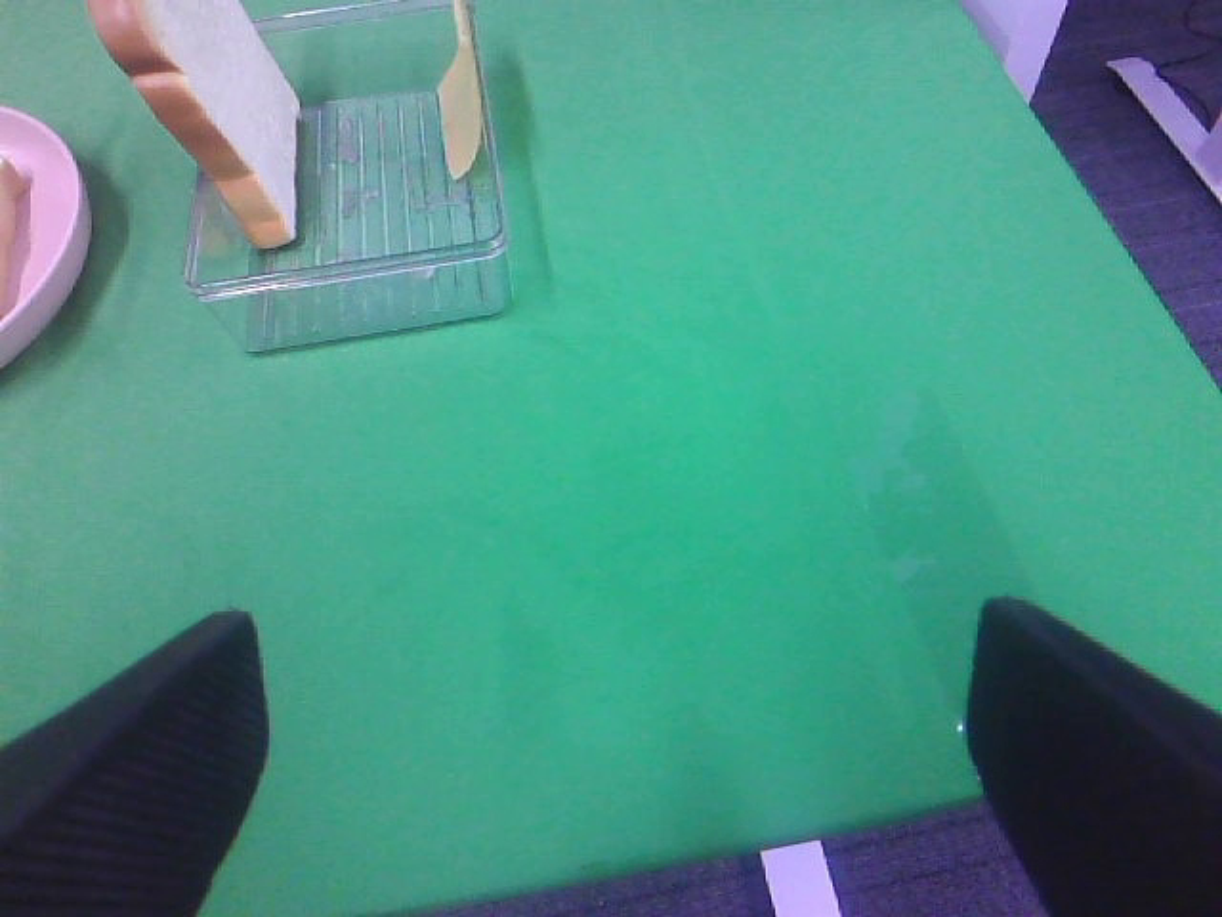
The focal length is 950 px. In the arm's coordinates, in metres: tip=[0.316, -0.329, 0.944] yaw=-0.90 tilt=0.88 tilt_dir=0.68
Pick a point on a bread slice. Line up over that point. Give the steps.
Bread slice: at (197, 58)
Spot straight below the gripper: (606, 848)
Offset right in the picture ≈ -0.165 m
Offset up in the picture ≈ 0.293 m
Picture right, in the arm's axes = (cos(yaw), sin(yaw)) = (cos(-0.90), sin(-0.90)) = (0.622, -0.783)
Picture up, in the arm's axes = (-sin(yaw), cos(yaw)) = (0.783, 0.622)
Move = offset right × picture right + offset up × picture up = -0.165 × (0.622, -0.783) + 0.293 × (0.783, 0.622) = (0.127, 0.311) m
Goal = tip + move = (0.316, -0.329) + (0.127, 0.311) = (0.443, -0.018) m
Distance to move = √(0.127² + 0.311²) = 0.336 m
Lined up before the move (within 0.02 m)? 0.336 ≥ 0.02, so no
